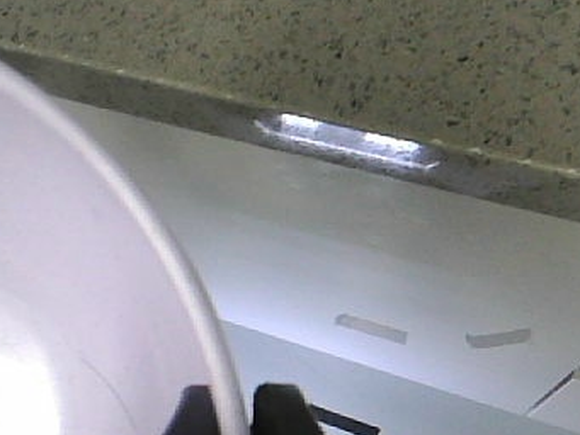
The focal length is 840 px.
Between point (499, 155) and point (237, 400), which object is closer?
point (237, 400)

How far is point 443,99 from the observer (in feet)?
0.92

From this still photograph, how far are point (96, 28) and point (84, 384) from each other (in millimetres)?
194

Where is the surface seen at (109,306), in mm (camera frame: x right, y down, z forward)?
(-30, 15, 140)

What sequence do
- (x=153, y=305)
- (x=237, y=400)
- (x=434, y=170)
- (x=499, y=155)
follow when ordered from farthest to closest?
(x=434, y=170) → (x=499, y=155) → (x=153, y=305) → (x=237, y=400)

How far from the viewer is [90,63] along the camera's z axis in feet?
1.01

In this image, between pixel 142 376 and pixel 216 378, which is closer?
pixel 216 378

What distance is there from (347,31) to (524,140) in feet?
0.23

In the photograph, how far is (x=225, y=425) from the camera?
102mm

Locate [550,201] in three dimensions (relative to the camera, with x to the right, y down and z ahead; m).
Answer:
(0.087, -0.005, 0.290)

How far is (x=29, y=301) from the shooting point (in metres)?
0.15

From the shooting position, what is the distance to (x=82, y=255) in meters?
0.14

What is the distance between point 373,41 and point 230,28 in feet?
0.17

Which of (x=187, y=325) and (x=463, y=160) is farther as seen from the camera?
(x=463, y=160)

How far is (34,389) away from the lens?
15.1cm

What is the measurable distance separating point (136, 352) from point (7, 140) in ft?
0.13

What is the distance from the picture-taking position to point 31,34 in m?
0.31

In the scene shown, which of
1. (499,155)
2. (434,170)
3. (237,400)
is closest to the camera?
(237,400)

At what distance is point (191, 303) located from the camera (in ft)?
0.37

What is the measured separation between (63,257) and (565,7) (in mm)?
204

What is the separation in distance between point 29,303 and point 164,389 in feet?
0.10

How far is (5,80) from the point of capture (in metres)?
0.12

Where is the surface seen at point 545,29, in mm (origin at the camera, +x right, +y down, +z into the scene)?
(82, -61, 281)
